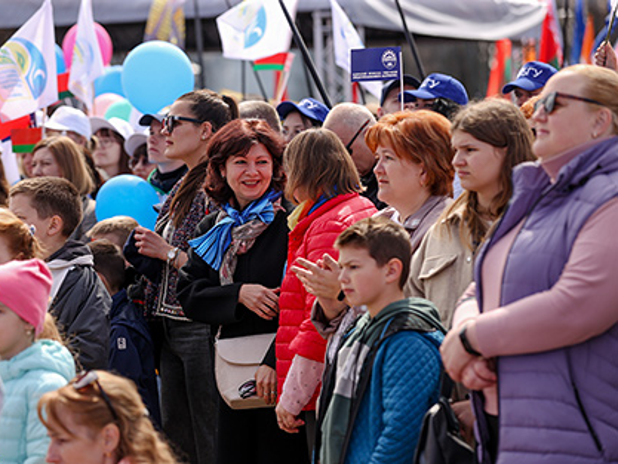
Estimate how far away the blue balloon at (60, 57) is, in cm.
1787.7
